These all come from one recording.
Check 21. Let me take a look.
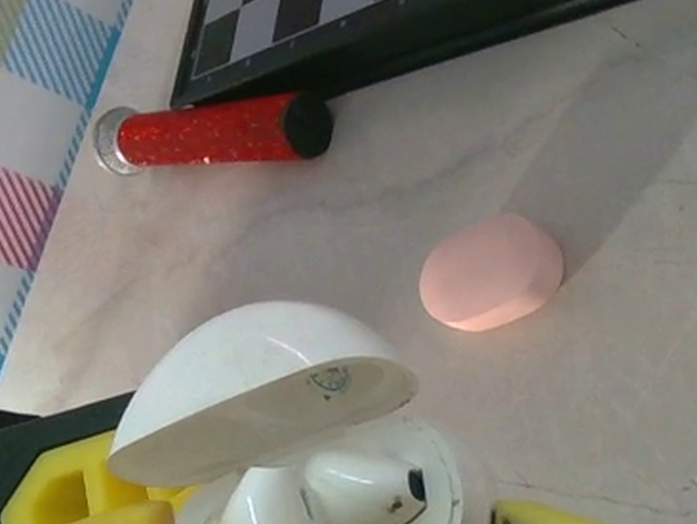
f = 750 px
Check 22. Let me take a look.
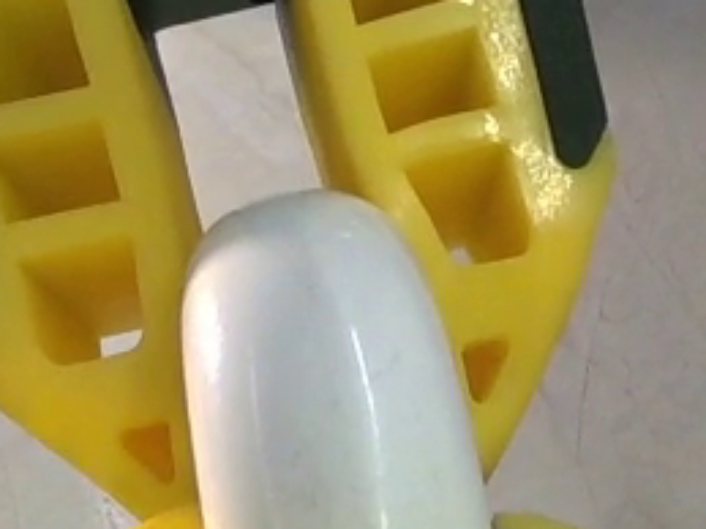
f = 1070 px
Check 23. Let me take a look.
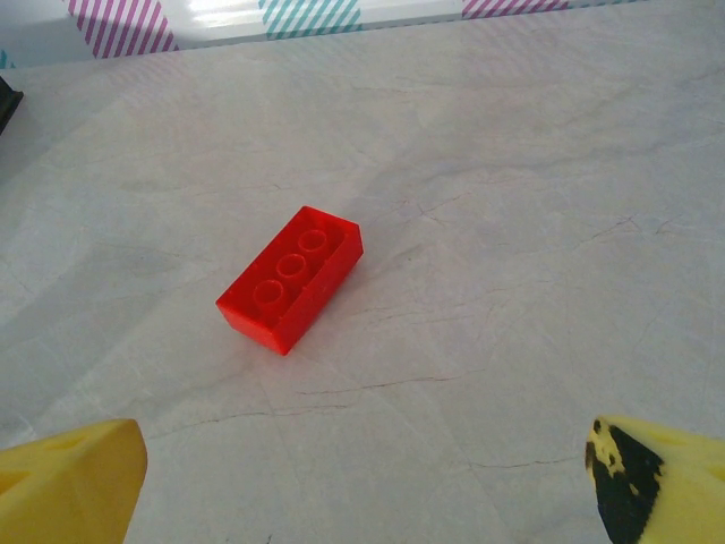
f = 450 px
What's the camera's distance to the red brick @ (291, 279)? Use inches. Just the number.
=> 7.2
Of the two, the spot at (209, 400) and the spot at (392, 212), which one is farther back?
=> spot at (392, 212)
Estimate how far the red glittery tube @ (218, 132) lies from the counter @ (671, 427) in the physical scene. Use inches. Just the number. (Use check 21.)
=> 11.9
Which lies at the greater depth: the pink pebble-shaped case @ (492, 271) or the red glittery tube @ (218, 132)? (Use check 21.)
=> red glittery tube
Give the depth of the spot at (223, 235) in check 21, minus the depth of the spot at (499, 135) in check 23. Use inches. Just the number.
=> 8.7
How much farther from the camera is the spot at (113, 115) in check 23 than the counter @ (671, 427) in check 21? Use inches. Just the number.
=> 2.9
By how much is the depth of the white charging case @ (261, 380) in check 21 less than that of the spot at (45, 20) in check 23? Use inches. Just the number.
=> 12.2
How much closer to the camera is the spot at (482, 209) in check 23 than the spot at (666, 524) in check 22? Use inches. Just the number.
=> 2.9
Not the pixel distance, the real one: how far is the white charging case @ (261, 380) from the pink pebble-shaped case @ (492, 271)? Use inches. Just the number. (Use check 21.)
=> 8.6
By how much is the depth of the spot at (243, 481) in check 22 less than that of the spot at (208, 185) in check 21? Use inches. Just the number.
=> 17.4
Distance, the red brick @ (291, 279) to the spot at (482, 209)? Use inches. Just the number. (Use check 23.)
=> 4.2
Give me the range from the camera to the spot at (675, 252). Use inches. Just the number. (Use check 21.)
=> 11.1
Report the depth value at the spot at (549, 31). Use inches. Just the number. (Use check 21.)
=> 13.8
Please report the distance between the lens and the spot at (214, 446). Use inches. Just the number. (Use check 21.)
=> 4.4
